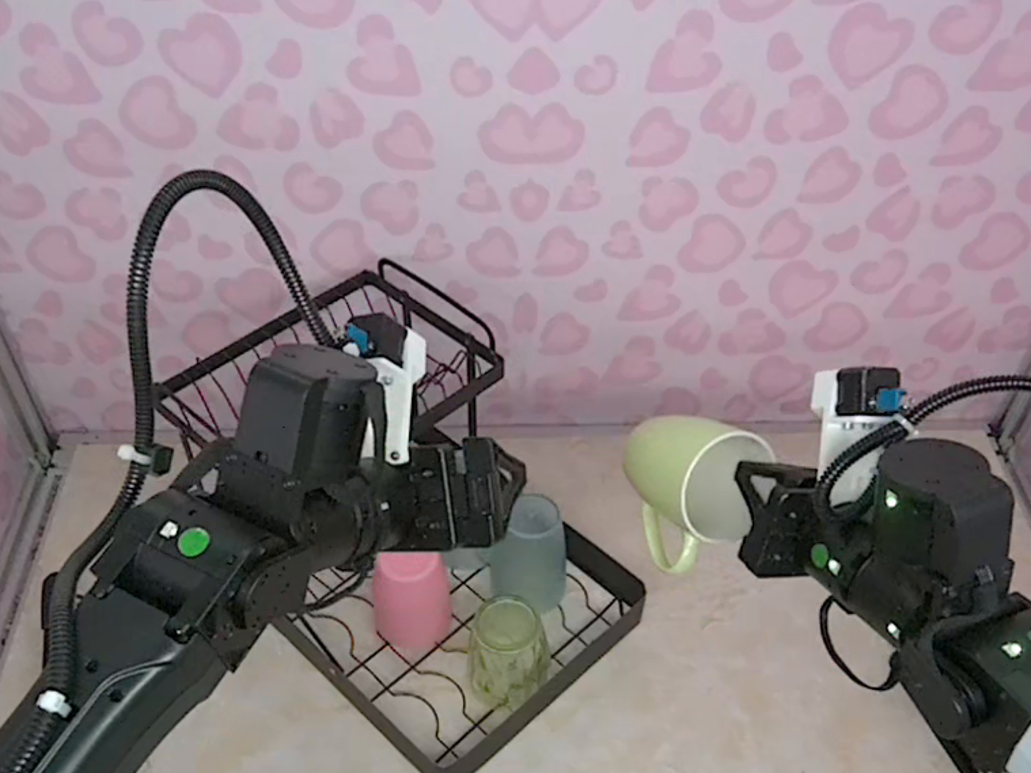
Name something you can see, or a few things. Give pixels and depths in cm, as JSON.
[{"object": "green transparent cup", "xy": [510, 656], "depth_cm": 91.9}]
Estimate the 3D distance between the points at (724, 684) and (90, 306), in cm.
79.2
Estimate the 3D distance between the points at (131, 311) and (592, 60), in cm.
59.7
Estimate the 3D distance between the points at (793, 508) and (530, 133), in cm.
51.4
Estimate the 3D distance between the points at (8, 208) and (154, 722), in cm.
76.2
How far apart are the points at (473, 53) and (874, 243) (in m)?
0.466
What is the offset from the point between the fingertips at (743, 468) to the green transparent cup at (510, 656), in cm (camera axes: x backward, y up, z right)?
-15.9, -16.3, -16.9
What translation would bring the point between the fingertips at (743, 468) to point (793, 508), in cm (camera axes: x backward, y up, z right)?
10.3, -3.2, 0.5
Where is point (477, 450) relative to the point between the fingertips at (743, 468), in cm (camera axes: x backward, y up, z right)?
13.9, 0.4, -20.0
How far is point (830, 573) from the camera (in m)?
0.641
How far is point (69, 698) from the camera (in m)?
0.445
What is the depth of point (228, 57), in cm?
92.1
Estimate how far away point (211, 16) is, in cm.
89.8
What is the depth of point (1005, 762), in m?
0.536
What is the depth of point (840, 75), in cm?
94.4
